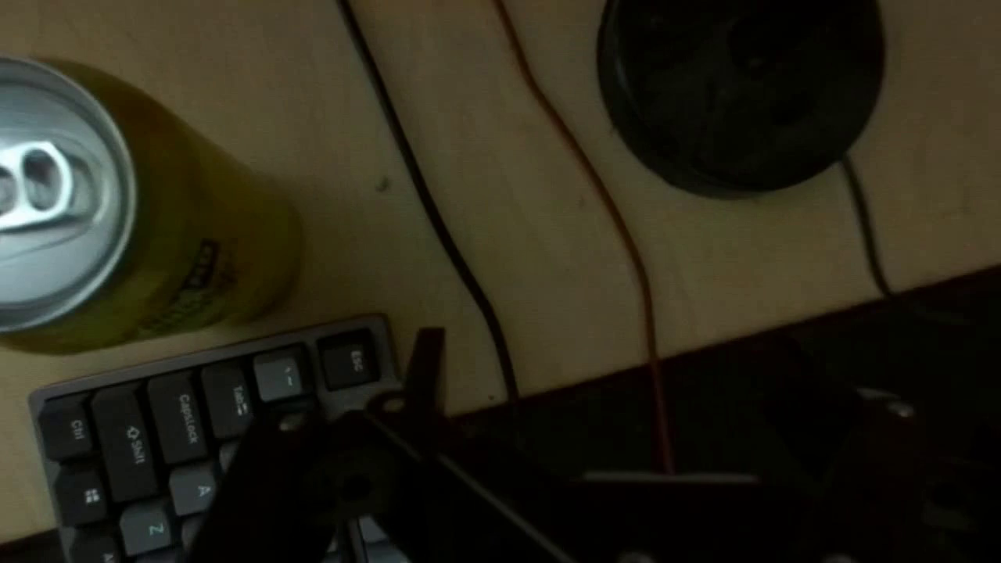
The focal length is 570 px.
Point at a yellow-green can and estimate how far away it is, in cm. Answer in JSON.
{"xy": [151, 243], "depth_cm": 11.6}
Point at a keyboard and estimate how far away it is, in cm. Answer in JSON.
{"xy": [141, 424], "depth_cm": 19.8}
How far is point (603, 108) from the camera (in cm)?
24.4
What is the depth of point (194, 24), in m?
0.223
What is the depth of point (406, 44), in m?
0.233
